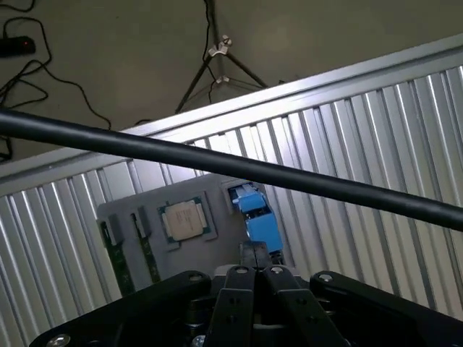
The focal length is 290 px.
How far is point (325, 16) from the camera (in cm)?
118.5
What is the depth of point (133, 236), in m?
0.34
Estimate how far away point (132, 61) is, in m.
1.18
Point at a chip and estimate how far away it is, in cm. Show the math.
Pixel: (184, 218)
Edges: (165, 226), (203, 214)
Size in pixels = √((203 − 165)² + (226 − 214)²) = 40 px
True size ≈ 4.8 cm
Distance from the camera = focal length × true size / size in pixels = 290 × 4.8 / 40 = 34.8 cm
